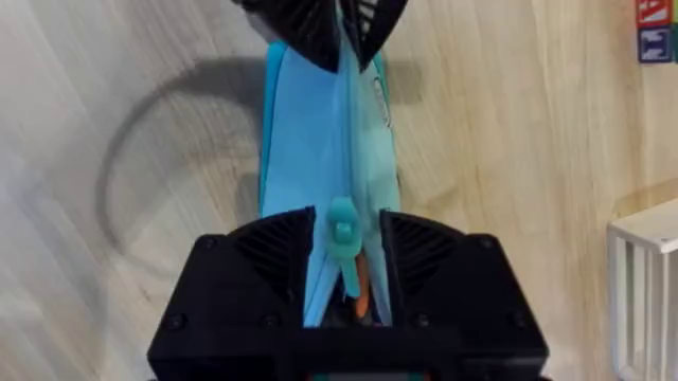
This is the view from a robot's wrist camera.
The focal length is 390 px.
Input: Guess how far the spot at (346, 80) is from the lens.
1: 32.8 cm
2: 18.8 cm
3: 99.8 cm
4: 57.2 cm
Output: 2
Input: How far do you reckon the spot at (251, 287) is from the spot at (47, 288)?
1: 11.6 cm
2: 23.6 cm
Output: 2
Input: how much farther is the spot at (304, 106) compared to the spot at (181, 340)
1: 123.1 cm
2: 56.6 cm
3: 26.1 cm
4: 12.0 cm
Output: 4
